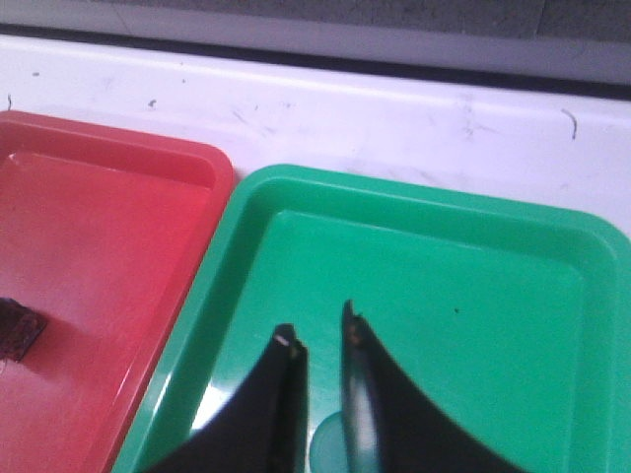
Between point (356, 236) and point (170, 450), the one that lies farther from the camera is point (356, 236).
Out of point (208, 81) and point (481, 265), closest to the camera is point (481, 265).
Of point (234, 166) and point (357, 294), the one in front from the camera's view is point (357, 294).
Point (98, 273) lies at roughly 36.7 centimeters from the camera.
